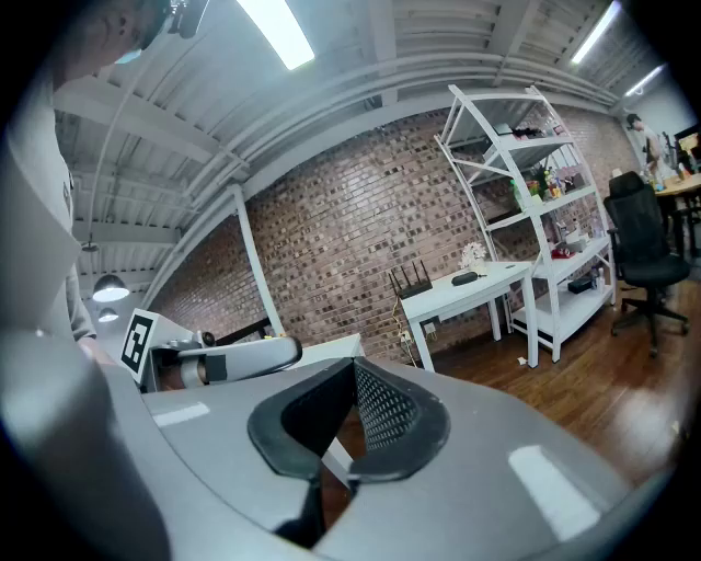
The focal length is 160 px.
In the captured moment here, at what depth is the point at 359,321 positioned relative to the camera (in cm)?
151.6

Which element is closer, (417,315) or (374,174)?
(417,315)

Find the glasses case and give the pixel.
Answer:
(466, 279)

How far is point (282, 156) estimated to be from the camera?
1.550 metres

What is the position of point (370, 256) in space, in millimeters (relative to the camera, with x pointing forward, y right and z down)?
(1444, 158, -185)

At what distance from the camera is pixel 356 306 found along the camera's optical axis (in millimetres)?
1510

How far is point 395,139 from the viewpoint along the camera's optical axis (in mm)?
1286

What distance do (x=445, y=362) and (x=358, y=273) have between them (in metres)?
1.143

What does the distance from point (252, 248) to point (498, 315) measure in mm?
2498

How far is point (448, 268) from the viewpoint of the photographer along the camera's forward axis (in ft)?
4.278

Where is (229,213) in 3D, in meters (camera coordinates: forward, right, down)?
(1.795, -1.619, -0.851)

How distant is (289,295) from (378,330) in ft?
3.164

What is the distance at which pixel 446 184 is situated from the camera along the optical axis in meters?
1.236

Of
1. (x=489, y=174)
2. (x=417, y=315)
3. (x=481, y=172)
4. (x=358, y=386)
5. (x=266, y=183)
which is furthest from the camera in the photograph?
(x=266, y=183)

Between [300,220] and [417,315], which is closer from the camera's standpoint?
[417,315]

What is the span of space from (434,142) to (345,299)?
1.726m

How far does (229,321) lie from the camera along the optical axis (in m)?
1.936

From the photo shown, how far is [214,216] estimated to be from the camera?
5.881ft
